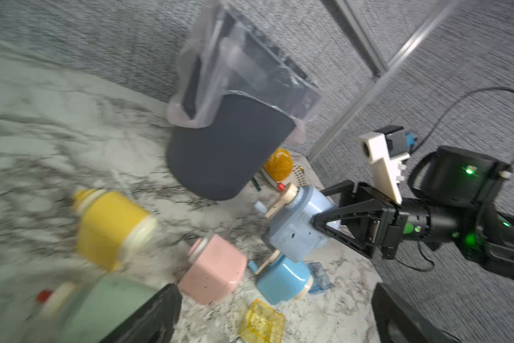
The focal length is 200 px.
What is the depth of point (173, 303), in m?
0.086
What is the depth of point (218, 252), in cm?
25.8
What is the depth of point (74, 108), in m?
0.345
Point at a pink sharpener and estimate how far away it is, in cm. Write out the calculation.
Position in the image: (211, 278)
Edge pixels: (192, 298), (230, 243)
Size in the image = sqrt((230 - 192)**2 + (298 - 243)**2) = 67 px
Actual size ~ 8.7 cm
Distance = focal length * actual size / size in the image = 200 * 8.7 / 67 = 26.0 cm
